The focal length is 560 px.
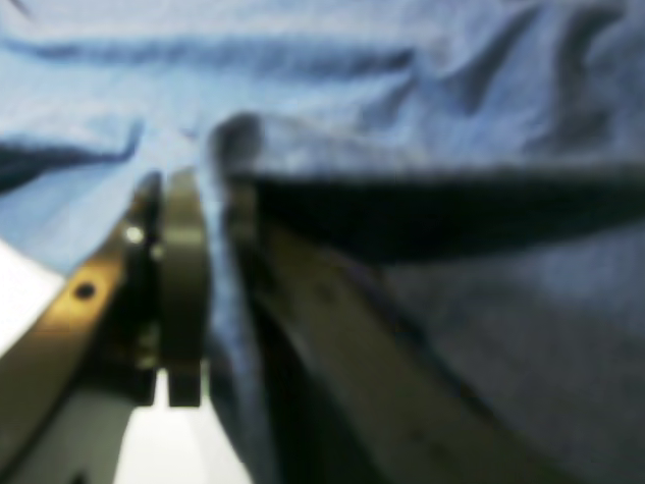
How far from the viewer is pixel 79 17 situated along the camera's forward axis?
1.234ft

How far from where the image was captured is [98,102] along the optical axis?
329 mm

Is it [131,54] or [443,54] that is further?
[131,54]

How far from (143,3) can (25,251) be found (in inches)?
6.96

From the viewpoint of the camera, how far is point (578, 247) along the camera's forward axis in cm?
18.9

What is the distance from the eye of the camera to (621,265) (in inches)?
7.44

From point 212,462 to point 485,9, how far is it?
0.717 feet

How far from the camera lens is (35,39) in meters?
0.383

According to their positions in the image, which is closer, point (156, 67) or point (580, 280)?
point (580, 280)

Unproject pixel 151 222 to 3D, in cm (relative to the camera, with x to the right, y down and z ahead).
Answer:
(-3.1, -0.4, 9.7)

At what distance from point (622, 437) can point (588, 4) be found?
0.477 ft

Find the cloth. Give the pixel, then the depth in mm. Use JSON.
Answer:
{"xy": [464, 78], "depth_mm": 230}

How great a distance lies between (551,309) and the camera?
0.635 feet

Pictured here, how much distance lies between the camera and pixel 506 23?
22.7 centimetres

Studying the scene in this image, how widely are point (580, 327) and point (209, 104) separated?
19.9cm

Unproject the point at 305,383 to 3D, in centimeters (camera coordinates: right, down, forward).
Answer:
(-0.3, 1.8, 7.4)

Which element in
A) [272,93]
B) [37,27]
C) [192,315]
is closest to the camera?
[192,315]

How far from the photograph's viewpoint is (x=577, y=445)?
7.36 inches
